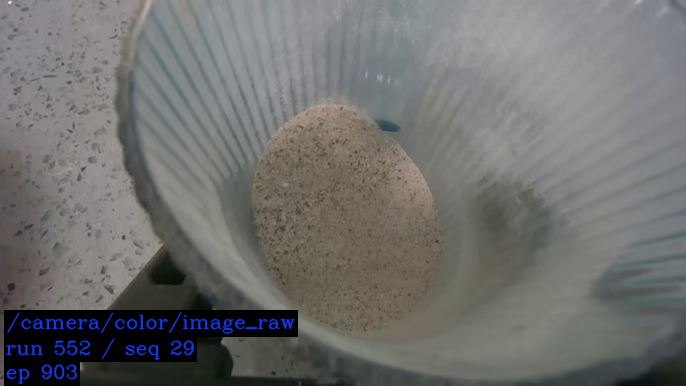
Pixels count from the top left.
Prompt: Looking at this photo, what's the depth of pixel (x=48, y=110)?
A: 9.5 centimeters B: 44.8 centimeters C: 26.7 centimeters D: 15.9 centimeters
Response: D

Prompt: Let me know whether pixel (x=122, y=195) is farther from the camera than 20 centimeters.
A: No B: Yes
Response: A

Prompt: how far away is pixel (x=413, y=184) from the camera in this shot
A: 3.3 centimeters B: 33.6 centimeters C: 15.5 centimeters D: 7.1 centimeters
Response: C

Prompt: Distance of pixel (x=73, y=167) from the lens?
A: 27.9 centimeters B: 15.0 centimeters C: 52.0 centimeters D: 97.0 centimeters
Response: B

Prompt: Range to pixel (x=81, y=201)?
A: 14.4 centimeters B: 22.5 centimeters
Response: A

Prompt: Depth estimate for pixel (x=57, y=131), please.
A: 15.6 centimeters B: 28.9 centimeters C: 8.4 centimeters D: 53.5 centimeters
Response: A

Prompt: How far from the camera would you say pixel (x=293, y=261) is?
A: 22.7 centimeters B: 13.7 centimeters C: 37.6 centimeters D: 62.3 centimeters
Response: B

